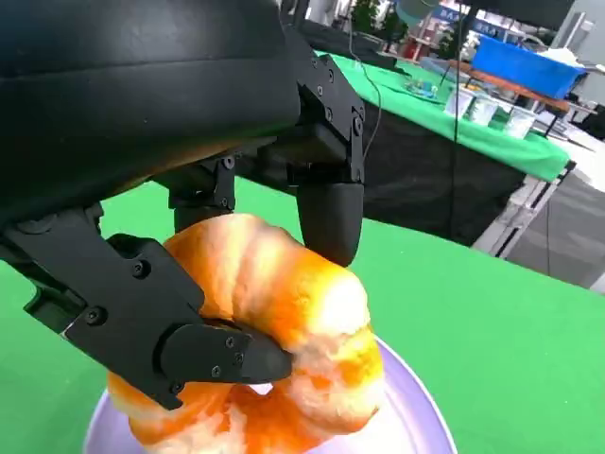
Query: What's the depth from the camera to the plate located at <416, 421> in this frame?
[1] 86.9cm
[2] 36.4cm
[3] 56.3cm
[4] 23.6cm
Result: [4]
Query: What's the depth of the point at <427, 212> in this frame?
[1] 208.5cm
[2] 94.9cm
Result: [2]
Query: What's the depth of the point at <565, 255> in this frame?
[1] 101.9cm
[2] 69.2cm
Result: [1]
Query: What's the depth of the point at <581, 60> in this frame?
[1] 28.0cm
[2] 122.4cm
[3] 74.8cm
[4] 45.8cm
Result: [2]
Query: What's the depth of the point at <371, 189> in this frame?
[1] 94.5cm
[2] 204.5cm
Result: [1]
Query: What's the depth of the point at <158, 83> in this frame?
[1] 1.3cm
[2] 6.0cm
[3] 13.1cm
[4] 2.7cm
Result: [2]
